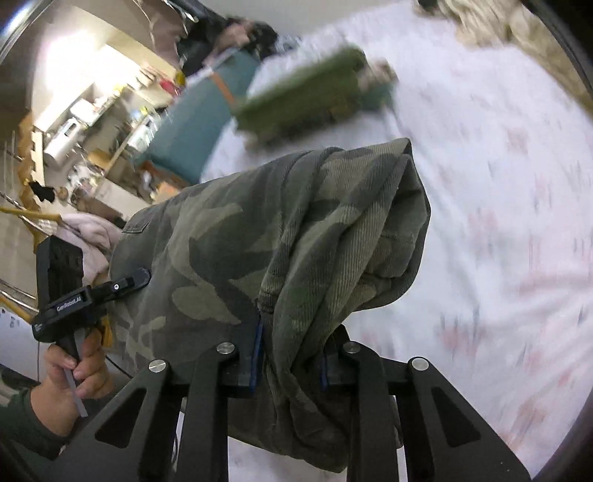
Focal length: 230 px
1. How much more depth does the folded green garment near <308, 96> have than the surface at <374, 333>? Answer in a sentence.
Depth difference is 0.118 m.
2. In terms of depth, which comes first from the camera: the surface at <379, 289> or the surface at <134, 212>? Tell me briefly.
The surface at <379, 289>, it seems.
